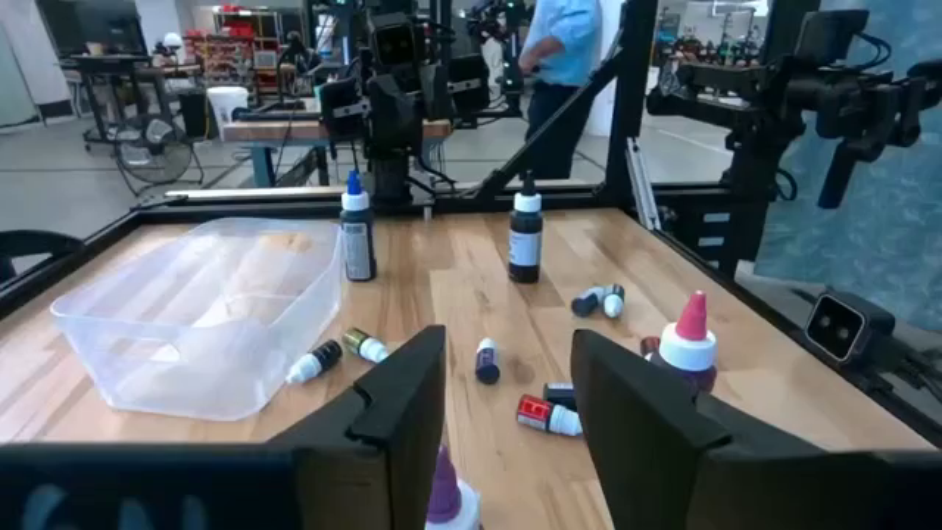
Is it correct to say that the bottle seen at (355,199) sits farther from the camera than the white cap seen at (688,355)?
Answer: Yes.
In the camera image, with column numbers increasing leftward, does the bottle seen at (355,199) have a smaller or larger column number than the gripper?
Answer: Larger.
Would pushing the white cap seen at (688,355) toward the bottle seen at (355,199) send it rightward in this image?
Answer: No.
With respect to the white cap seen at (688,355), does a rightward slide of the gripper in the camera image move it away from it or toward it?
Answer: Toward it.
